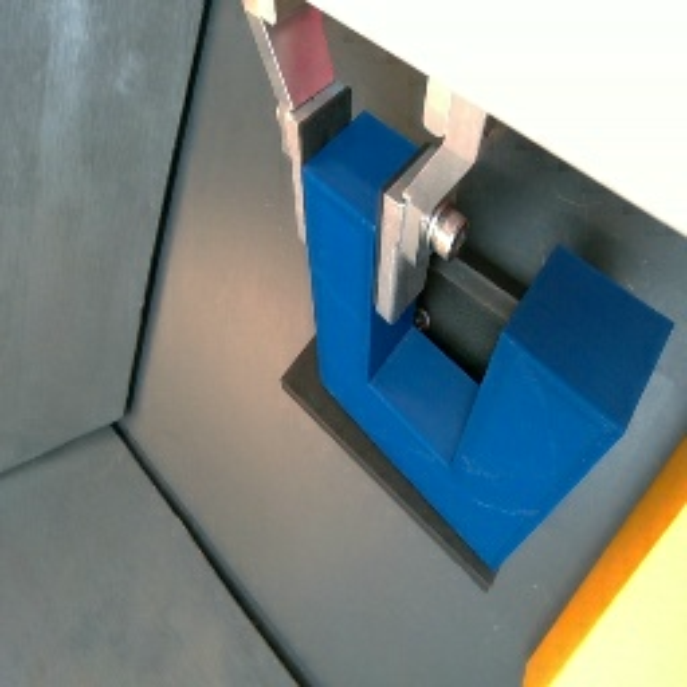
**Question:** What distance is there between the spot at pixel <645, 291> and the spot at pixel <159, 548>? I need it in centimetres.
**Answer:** 32.4 centimetres.

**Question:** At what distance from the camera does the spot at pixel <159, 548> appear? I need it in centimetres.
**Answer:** 31.4 centimetres.

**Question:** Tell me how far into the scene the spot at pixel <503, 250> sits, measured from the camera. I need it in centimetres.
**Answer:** 19.0 centimetres.

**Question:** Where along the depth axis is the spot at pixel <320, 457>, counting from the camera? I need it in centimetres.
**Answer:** 25.5 centimetres.

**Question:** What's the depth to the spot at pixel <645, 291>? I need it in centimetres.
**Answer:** 16.5 centimetres.

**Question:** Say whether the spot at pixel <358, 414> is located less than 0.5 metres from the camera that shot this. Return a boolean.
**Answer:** True

